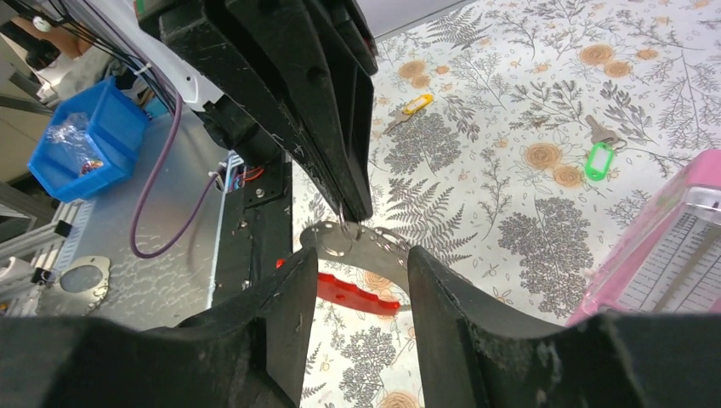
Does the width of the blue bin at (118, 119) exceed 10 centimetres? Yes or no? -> yes
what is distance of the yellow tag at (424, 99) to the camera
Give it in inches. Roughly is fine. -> Roughly 22 inches from the viewpoint.
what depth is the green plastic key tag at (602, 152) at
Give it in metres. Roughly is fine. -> 0.40 metres or so.
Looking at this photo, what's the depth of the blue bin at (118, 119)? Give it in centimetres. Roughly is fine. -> That's 77 centimetres.
